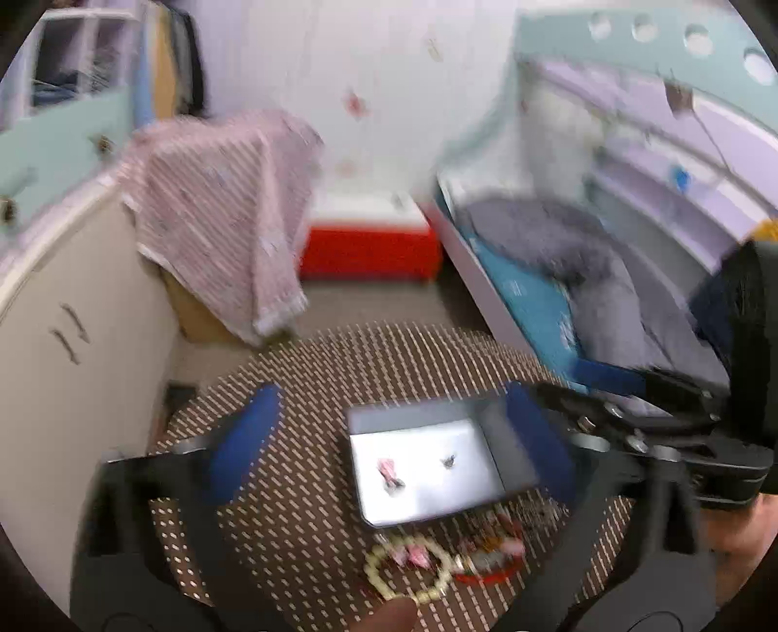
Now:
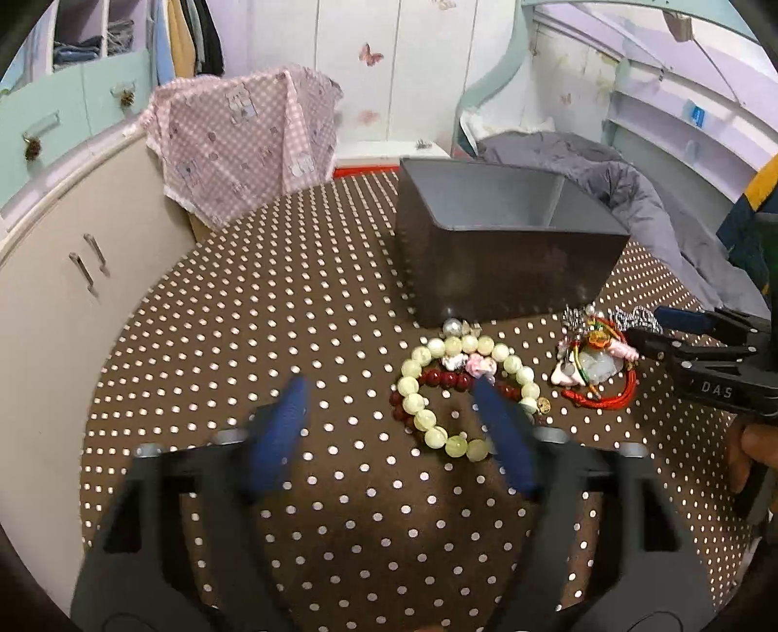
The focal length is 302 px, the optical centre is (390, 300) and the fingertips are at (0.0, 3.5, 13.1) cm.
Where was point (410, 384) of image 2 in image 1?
[373, 571]
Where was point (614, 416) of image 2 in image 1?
[494, 588]
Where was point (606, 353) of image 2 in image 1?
[497, 551]
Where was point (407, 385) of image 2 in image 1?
[371, 571]
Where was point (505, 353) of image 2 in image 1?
[433, 545]
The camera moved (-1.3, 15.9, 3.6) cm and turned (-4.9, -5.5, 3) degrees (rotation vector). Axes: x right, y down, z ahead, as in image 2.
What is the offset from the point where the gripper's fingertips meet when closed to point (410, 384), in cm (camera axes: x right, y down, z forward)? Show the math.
Match in image 1: (373, 571)
Lens distortion: too large to triangulate
Depth by eye ≈ 13.8 cm
Right of the camera = (x - centre x) * depth / focal length = (410 - 390) * 13.8 / 302 = 0.9 cm
Down from the camera = (y - centre y) * depth / focal length = (384 - 300) * 13.8 / 302 = 3.8 cm
Offset = (right, down, depth) - fingertips = (0.9, 3.8, 13.8) - (0.0, 3.5, 13.1) = (0.9, 0.3, 0.7) cm
Between the fingers? maybe
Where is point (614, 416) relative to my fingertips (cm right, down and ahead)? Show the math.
Match in image 1: (494, 588)
Lens distortion: too large to triangulate
Depth by eye ≈ 12.9 cm
Right of the camera ≈ 13.0 cm
Down from the camera ≈ 6.8 cm
Offset = (right, down, depth) - fingertips = (13.0, 6.8, 12.9) - (0.0, 3.5, 13.1) = (13.0, 3.3, -0.2) cm
Between the fingers? no
